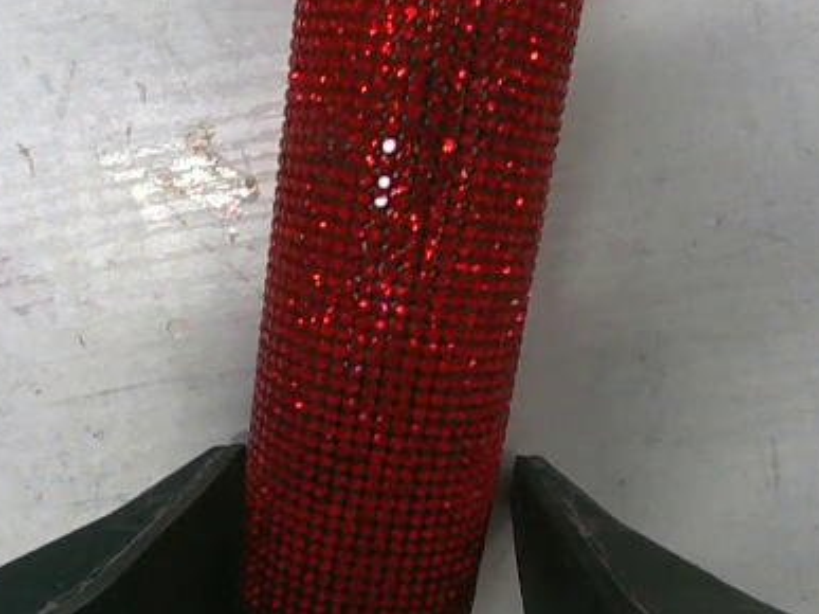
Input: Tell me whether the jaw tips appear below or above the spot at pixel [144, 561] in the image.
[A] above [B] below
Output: A
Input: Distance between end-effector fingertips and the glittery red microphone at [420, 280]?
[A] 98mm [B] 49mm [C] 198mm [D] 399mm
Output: B
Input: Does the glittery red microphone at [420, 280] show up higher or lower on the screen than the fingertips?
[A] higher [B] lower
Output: A
